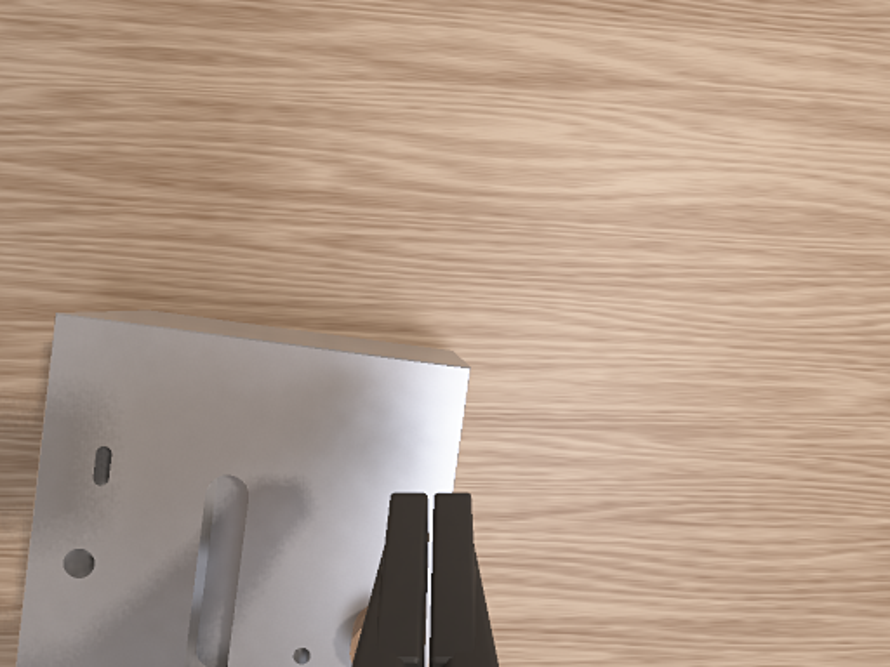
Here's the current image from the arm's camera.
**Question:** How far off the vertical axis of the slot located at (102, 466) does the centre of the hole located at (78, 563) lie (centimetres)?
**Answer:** 3.0 cm

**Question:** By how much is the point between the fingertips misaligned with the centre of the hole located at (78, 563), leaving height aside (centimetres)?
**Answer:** 10.9 cm

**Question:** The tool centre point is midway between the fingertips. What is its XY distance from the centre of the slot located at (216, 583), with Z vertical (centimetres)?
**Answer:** 7.8 cm

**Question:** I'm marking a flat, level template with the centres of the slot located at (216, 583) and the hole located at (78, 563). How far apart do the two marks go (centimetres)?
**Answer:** 4.1 cm

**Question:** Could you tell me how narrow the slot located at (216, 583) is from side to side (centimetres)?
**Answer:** 1.3 cm

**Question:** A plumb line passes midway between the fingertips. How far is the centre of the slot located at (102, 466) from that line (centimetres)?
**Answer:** 9.5 cm

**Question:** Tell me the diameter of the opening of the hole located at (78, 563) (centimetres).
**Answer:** 0.9 cm

